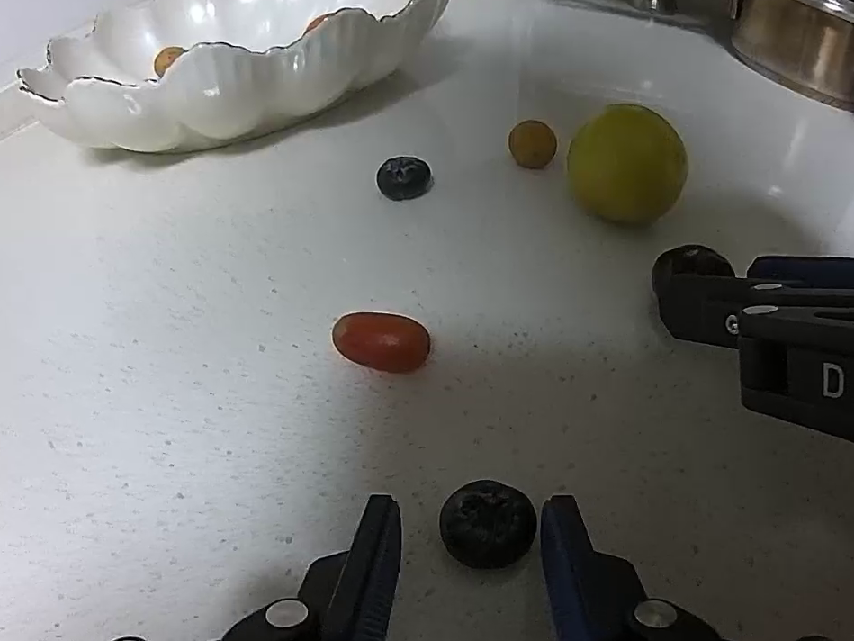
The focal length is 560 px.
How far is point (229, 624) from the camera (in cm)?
11.6
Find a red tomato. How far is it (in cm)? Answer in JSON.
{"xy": [382, 341], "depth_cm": 15.8}
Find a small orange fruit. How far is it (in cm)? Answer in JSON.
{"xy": [533, 143], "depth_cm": 23.2}
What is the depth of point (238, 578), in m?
0.124
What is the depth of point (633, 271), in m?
0.197
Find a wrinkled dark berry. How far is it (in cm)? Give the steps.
Location: (488, 526)
Edge pixels: (488, 480), (488, 570)
Apparent span = 570 - 480 = 90 px
True span ~ 2.1 cm
Depth = focal length * true span / apparent span = 560 * 2.1 / 90 = 13.1 cm
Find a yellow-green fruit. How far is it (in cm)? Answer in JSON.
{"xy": [627, 164], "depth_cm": 18.7}
